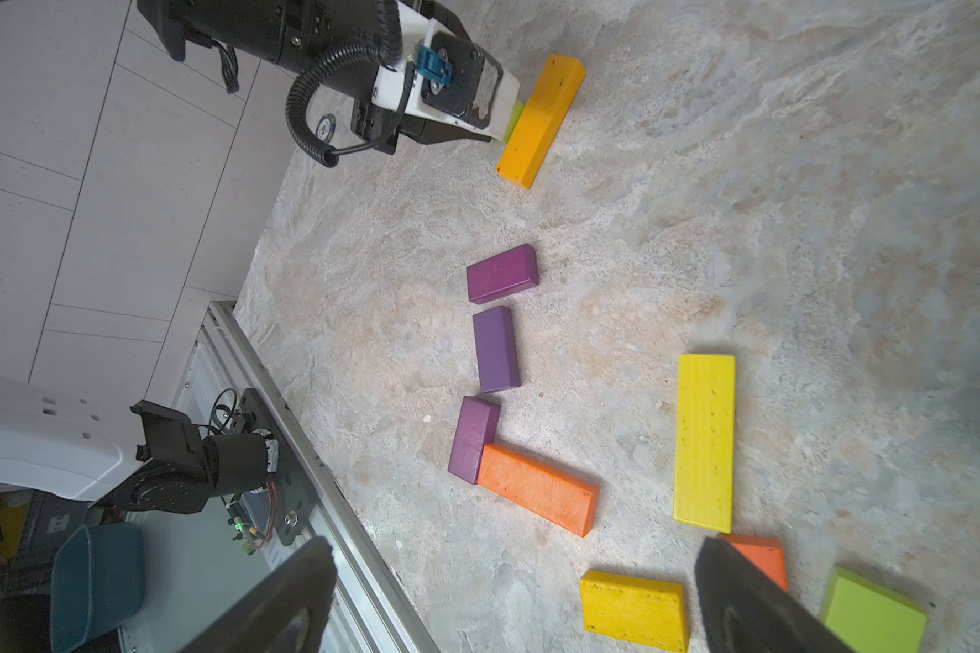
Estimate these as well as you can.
Q1. To point the jaws dead-on at the long yellow block at (557, 83), how much should they move horizontally and vertically in the tool frame, in millimetres? Digits only. Positive means right and up.
A1. (31, 127)

Q2. How far away is the long orange block at (536, 485) from the hand's fingertips, in millimetres? Digits only.
A2. 175

Q3. From the fingertips, how far forward (along the gripper axis) is the purple block at (506, 274), in millimetres? Digits only.
A3. 227

Q4. How big is the sideways gap from the hand to the purple block at (506, 274), and which way, in millimetres? Digits only. Use signs: + is right.
A4. -9

Q5. I need the approach-axis distance from the fingertips to the long yellow block at (557, 83). In millimetres, please. Digits only.
A5. 282

